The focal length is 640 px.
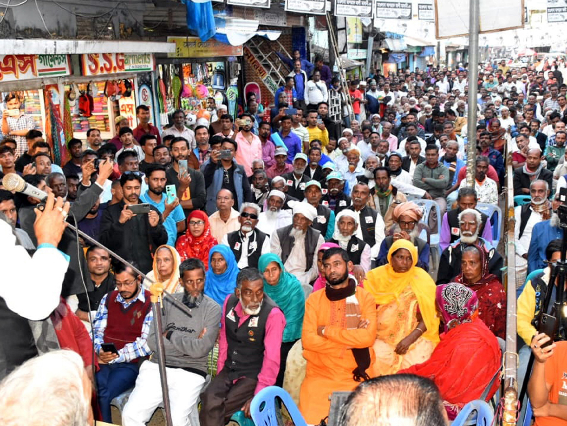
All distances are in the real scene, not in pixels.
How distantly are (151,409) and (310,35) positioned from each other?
15.1 metres

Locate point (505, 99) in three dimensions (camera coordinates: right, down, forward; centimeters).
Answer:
(613, -313, 1803)

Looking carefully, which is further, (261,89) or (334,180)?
(261,89)

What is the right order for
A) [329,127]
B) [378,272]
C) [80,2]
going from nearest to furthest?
1. [378,272]
2. [80,2]
3. [329,127]

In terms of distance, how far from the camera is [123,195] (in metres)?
5.82

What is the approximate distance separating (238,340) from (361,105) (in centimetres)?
1449

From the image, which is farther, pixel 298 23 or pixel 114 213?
pixel 298 23

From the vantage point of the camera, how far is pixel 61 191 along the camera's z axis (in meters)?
5.91

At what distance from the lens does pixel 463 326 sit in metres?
4.40

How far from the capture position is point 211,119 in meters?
13.5

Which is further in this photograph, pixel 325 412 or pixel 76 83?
pixel 76 83

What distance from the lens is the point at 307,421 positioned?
4.37 meters

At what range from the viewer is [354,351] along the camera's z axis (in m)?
4.51

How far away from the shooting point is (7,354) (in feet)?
7.07

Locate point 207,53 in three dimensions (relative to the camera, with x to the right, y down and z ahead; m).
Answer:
(-1.55, -3.24, 13.01)

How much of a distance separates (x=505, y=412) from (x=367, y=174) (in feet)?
17.4

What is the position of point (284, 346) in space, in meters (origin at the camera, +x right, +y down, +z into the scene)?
(0.01, 1.04, 5.04)

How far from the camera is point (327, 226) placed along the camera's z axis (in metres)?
6.77

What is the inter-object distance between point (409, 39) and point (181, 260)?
2953 cm

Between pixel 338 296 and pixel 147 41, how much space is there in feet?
24.2

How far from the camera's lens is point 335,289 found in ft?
15.3

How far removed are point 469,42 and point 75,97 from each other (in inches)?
221

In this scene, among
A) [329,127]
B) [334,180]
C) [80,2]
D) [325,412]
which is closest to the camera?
[325,412]
